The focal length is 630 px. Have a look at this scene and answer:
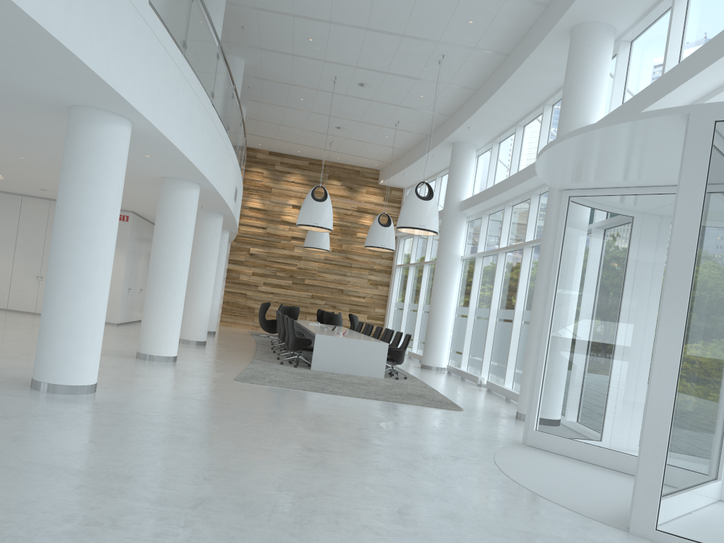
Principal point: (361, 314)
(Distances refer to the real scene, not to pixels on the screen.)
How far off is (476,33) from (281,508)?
10242mm

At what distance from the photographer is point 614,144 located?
18.3ft

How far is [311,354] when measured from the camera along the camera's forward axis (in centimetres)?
1617

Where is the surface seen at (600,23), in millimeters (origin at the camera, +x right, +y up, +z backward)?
(3602, 4396, -9464)

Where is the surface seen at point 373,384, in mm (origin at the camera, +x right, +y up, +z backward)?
(214, -1283, -11482)

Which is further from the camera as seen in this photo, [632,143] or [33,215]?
[33,215]

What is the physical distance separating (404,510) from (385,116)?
47.8ft

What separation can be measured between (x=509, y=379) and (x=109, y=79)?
9.63 meters

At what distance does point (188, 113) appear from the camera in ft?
27.7

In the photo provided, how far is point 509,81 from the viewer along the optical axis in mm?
12221

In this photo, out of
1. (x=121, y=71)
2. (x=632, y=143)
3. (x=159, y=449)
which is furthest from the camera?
(x=121, y=71)

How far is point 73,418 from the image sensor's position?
5.73 m

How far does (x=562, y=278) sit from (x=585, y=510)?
10.5 feet

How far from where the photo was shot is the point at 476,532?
4.17m

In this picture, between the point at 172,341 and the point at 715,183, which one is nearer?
the point at 715,183

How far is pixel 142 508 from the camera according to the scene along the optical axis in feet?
12.3

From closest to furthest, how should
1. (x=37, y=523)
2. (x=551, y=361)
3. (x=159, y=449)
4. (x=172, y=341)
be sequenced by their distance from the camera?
(x=37, y=523) → (x=159, y=449) → (x=551, y=361) → (x=172, y=341)

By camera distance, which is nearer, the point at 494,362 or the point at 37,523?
the point at 37,523

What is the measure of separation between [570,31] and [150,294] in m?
8.03

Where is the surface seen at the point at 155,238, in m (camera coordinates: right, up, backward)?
(-3.48, 1.29, -10.59)

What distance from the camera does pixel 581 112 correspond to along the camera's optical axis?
9.49m

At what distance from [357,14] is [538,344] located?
24.2 feet

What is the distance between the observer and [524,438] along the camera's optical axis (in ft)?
25.1
